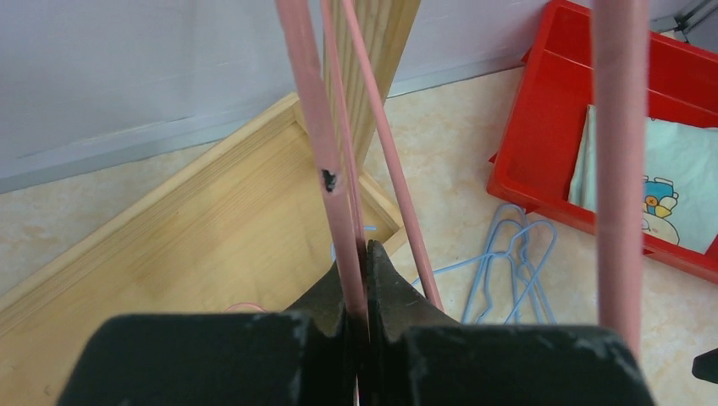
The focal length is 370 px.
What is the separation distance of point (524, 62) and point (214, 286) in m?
0.55

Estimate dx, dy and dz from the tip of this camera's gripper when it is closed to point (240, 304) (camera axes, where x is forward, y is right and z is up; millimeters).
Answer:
(292, -150, -104)

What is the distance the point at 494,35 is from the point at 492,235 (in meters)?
0.29

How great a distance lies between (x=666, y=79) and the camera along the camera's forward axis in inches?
20.67

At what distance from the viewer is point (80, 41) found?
1.117ft

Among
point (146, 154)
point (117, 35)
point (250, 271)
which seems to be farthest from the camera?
point (146, 154)

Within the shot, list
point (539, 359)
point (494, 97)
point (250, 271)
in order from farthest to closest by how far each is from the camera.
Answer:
point (494, 97) → point (250, 271) → point (539, 359)

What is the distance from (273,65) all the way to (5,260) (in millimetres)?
406

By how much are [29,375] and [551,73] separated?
777 millimetres

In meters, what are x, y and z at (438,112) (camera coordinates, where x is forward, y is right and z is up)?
(0.525, 0.105, 0.131)

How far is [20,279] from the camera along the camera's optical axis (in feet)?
1.44

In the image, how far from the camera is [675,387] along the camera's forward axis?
44.8 cm

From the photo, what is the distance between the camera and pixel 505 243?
483mm

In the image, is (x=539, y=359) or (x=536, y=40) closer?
(x=539, y=359)

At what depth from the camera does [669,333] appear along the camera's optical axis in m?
0.46

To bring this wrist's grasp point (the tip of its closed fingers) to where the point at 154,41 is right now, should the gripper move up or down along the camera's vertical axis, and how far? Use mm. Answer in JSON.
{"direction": "up", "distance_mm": 183}

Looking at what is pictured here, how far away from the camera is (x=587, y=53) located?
0.53m

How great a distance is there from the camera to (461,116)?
0.53 meters

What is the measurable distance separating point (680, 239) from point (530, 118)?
9.76 inches

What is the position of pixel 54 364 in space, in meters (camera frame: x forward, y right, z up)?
(0.413, -0.355, -0.184)

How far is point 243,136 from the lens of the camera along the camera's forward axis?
449 mm

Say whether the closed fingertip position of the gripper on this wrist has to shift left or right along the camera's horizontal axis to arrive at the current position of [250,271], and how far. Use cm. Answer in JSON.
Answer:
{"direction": "left", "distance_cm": 14.2}

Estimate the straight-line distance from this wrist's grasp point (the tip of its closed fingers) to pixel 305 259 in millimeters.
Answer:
323

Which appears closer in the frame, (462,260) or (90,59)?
(90,59)

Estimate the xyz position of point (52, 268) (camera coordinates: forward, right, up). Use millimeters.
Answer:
(390, -337, -71)

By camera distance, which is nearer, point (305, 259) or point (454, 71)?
point (305, 259)

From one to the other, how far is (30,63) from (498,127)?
1.777 ft
